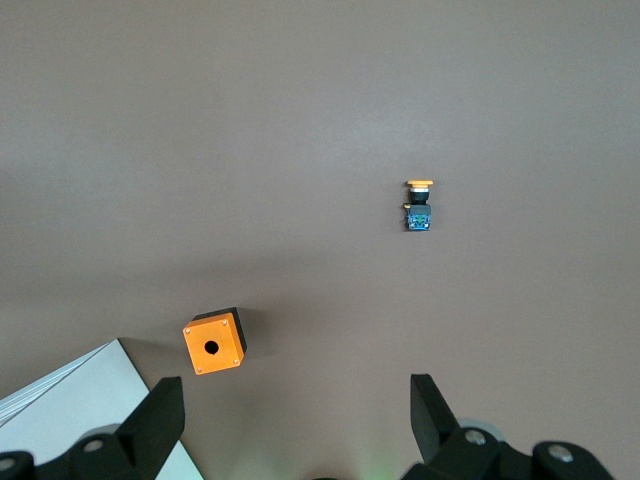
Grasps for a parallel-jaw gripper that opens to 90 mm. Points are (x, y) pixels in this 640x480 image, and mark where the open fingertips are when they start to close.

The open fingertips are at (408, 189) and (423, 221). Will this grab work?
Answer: No

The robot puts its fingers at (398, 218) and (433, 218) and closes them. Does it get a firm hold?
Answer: Yes

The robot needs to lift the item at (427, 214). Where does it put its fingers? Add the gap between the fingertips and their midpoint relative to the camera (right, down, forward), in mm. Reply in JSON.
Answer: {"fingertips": [[398, 204], [433, 206]], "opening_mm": 57, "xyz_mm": [149, -57, 615]}

